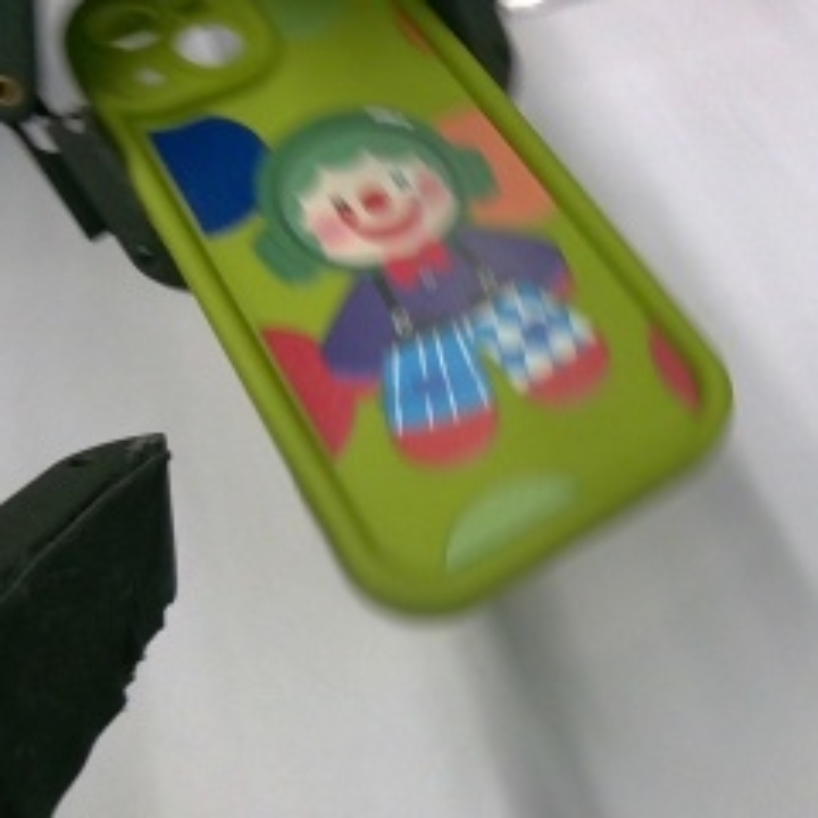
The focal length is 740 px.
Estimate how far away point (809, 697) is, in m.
0.18
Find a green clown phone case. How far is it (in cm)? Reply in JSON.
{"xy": [478, 369], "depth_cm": 12.7}
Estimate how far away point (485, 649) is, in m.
0.19
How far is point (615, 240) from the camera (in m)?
0.14
